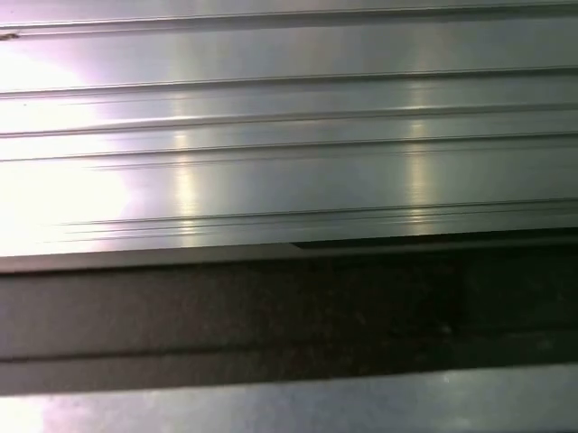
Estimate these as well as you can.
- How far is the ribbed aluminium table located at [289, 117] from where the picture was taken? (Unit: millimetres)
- Roughly 229 mm.
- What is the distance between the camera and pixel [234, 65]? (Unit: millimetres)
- Roughly 214 mm.
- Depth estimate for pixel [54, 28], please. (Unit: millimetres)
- Roughly 214 mm.
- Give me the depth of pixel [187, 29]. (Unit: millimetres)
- Roughly 214 mm.
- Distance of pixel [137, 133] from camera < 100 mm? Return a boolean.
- False
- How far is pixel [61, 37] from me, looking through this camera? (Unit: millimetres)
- Roughly 213 mm.
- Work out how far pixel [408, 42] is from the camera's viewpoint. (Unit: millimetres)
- Roughly 213 mm.
